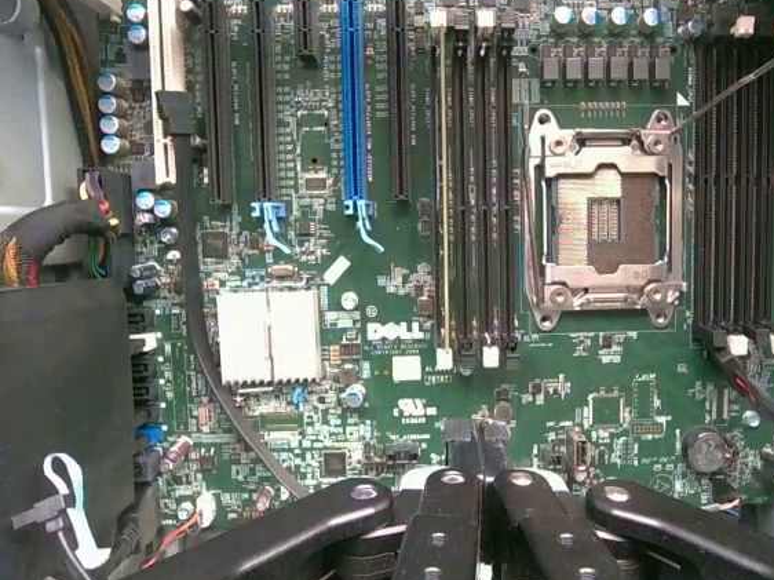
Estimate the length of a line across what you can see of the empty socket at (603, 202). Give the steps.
Real size: about 8.3 cm
Edge pixels: (603, 130), (605, 308)
Size in the image = sqrt((605 - 603)^2 + (308 - 130)^2) = 178 px
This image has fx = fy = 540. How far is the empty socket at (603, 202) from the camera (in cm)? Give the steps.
Depth = focal length * real size / size in the image = 540 * 8.3 / 178 = 25.2 cm
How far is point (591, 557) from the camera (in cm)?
7.9
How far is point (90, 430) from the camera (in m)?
0.199
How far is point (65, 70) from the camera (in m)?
0.231
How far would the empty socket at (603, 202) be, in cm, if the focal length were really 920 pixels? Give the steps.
Depth = focal length * real size / size in the image = 920 * 8.3 / 178 = 42.9 cm
